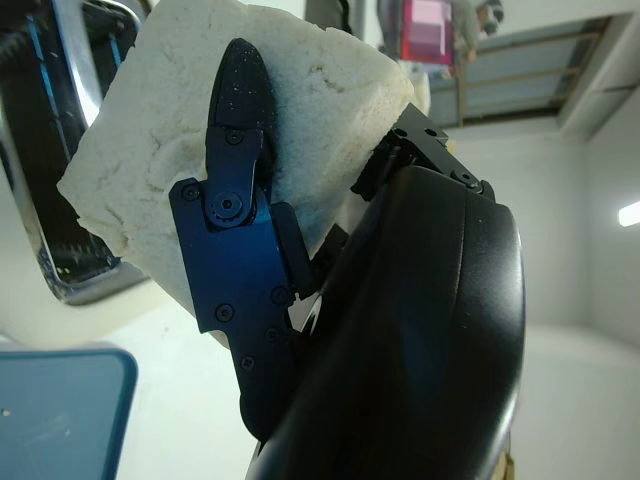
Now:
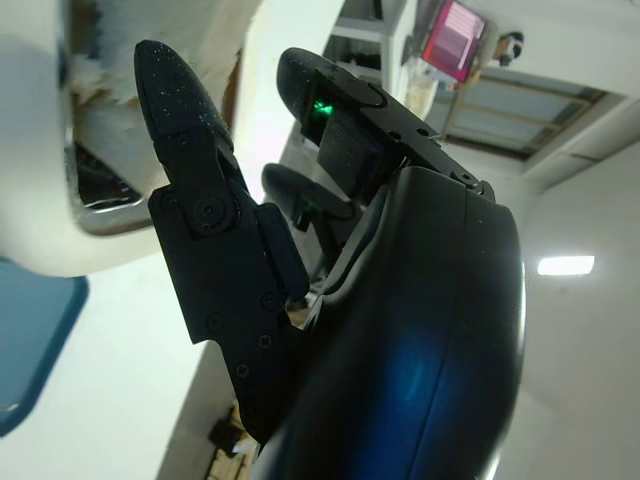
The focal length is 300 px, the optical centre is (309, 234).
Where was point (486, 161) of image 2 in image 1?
[515, 129]
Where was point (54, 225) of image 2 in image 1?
[31, 302]
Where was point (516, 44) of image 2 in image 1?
[495, 9]
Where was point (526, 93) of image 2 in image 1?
[528, 50]
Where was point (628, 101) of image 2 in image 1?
[637, 16]
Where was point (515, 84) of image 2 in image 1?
[512, 46]
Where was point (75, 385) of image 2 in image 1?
[147, 460]
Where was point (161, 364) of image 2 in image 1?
[229, 424]
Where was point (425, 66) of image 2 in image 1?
[410, 65]
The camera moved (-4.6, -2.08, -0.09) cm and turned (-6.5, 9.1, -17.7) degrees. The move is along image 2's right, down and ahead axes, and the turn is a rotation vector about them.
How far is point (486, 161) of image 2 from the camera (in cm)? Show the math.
Same point in image 1: (515, 129)
Lens distortion: small
Corrected for the turn = (515, 129) rotated by (6.5, -9.1, 17.7) degrees = (482, 160)
Parallax in x = 482 − 486 = -4 px, too small to triangulate
Depth by eye ≈ 408.6 cm
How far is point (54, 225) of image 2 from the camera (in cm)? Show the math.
Same point in image 1: (31, 302)
Lens distortion: small
Corrected for the turn = (31, 302) rotated by (6.5, -9.1, 17.7) degrees = (-76, 165)
Parallax in x = -76 − 54 = -130 px
Pixels from centre = -76 − 309 = -385 px
Depth = (focal length × move right − pixels from centre × move ahead) ÷ parallax = (300 × (-4.6) − (-385) × (-0.09)) ÷ (-130) = (-1380 − 34.65) ÷ (-130) = -1414.65 ÷ (-130) = 10.9 cm
